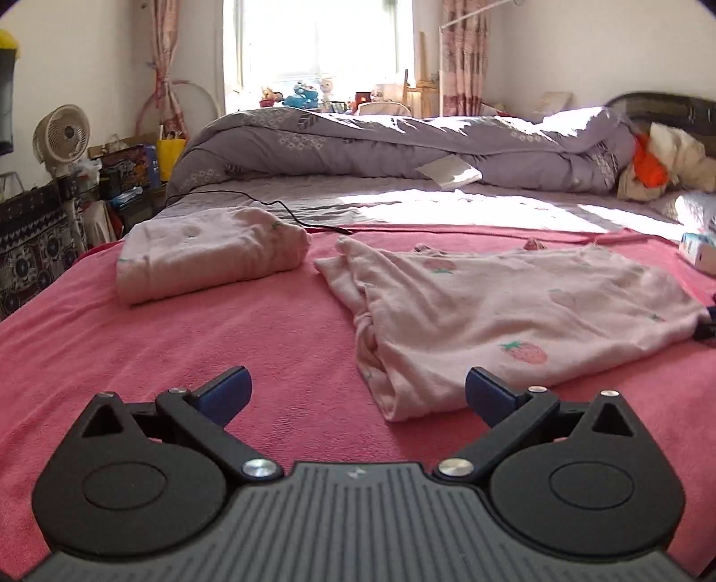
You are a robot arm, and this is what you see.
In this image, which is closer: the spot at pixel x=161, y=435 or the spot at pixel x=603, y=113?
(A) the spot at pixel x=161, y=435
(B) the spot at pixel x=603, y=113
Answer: A
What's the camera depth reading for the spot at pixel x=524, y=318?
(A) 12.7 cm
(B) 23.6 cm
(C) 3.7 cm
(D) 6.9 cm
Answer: B
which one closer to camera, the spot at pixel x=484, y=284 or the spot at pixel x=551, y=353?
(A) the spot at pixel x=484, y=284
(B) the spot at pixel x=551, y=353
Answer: B
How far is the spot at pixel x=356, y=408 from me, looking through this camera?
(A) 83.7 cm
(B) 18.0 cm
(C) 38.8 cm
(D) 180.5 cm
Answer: B
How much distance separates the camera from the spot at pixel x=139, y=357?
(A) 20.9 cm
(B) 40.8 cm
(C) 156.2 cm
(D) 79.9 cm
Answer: A
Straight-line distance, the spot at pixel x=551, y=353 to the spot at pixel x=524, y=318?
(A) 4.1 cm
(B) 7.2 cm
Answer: A
